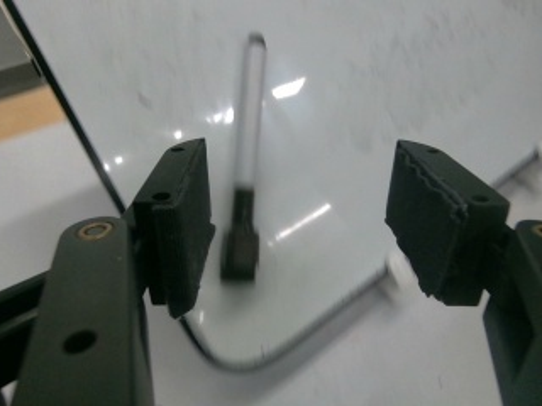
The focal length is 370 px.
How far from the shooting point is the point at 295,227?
191mm

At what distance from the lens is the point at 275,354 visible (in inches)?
7.20

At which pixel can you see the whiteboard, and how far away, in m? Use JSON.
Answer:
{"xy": [410, 93], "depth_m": 0.230}

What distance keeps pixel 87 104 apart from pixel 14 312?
107 mm

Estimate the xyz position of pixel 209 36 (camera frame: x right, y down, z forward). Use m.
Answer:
(-0.030, -0.081, 0.178)

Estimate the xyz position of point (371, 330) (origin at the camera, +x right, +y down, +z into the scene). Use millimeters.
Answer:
(61, 78, 222)

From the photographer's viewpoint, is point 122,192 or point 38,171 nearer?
point 122,192

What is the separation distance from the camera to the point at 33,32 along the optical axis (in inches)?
5.84

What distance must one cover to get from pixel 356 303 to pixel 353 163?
0.090 m

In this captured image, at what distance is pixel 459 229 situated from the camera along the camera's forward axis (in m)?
0.081

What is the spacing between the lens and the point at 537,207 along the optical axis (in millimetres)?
286

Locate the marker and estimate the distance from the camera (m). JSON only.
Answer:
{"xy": [249, 153], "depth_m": 0.183}

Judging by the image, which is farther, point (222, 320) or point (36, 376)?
point (222, 320)

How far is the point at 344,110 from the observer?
0.209 meters

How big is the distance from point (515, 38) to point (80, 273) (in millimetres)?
339

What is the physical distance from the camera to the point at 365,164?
21.2cm

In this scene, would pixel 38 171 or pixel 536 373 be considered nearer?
pixel 536 373

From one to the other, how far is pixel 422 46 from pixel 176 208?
0.223 metres

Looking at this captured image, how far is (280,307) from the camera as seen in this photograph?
0.608 feet
